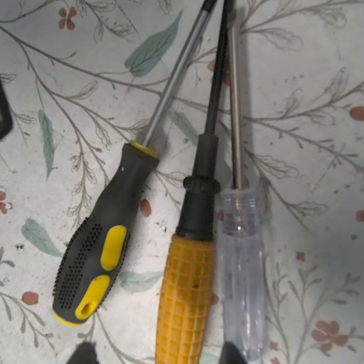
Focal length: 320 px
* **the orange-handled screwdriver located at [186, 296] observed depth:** 130 millimeters.
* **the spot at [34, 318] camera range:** 171 millimeters.
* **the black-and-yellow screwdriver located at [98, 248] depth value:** 135 millimeters.
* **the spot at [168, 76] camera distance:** 150 millimeters.
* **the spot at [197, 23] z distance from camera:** 144 millimeters.
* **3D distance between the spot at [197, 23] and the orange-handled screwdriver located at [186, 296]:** 112 millimeters.
